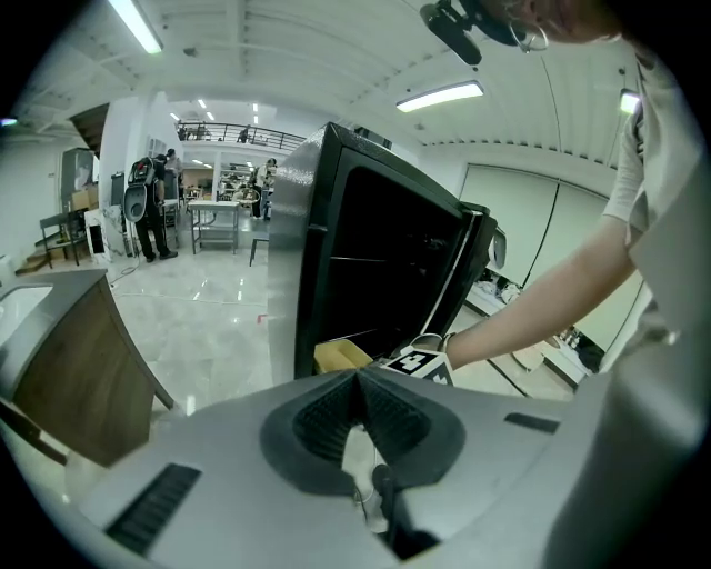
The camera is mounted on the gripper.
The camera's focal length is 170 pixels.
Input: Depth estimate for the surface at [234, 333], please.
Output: 109.4 cm
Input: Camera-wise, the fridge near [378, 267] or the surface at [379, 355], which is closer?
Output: The fridge near [378, 267]
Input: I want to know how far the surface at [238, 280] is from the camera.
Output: 171.5 cm
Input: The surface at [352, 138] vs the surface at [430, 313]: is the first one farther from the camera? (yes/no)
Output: No
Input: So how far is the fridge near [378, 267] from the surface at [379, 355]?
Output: 28.6 cm
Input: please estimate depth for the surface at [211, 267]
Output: 180.1 cm
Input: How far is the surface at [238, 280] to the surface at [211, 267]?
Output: 56.3 cm
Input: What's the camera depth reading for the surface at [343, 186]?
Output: 16.6 cm
